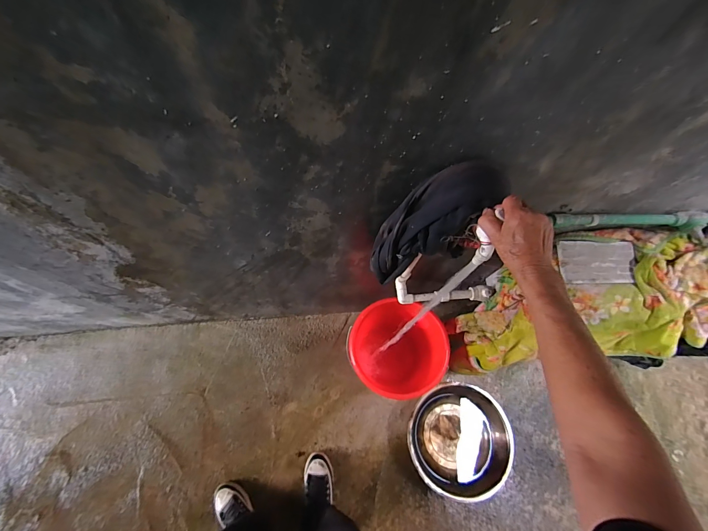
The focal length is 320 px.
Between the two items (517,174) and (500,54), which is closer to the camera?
(500,54)

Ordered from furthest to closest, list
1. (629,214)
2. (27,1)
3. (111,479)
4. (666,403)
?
1. (666,403)
2. (111,479)
3. (629,214)
4. (27,1)

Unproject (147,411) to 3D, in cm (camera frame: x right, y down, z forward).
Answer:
(-75.6, 53.5, 115.8)

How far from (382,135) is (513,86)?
0.162 m

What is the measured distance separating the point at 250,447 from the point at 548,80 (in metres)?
1.287

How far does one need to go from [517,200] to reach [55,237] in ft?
2.634

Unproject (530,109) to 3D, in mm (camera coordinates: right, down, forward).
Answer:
(227, -200, 406)

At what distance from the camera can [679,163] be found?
0.547 meters

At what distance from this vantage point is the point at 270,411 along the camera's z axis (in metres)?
1.166

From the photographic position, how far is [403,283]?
938 millimetres

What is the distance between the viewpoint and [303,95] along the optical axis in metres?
0.360

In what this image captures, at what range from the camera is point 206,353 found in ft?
4.069

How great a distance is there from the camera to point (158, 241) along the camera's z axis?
0.647 meters

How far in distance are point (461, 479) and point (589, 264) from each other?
0.837 metres

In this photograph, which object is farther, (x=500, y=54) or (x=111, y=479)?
(x=111, y=479)

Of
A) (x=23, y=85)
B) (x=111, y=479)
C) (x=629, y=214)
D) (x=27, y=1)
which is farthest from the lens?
(x=111, y=479)

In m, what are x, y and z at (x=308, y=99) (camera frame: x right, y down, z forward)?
(-0.053, -0.192, 0.366)

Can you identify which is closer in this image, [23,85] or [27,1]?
[27,1]

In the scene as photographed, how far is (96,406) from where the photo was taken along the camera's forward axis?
1159 mm

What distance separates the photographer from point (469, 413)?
1.159 meters

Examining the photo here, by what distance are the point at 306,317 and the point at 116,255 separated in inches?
28.58

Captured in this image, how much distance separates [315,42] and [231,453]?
125.4 centimetres

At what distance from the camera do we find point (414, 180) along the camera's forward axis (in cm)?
52.5
